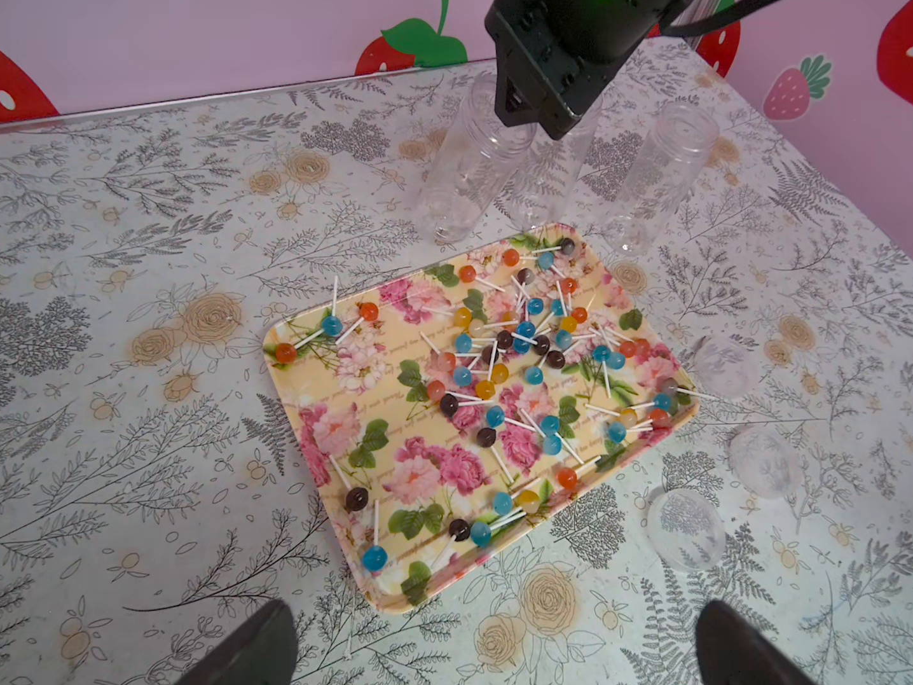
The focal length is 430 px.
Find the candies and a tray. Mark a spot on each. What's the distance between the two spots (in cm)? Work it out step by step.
Candies: pixel (498, 375), depth ~ 32.9 cm
Tray: pixel (393, 603), depth ~ 25.6 cm
Difference in the image plane ~ 14.2 cm
Depth difference = 32.9 - 25.6 = 7.3 cm
Distance = sqrt(difference in the image plane**2 + depth difference**2) = sqrt(14.2**2 + 7.3**2) = 16.0 cm
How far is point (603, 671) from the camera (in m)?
0.269
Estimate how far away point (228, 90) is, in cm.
42.8
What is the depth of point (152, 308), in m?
0.319
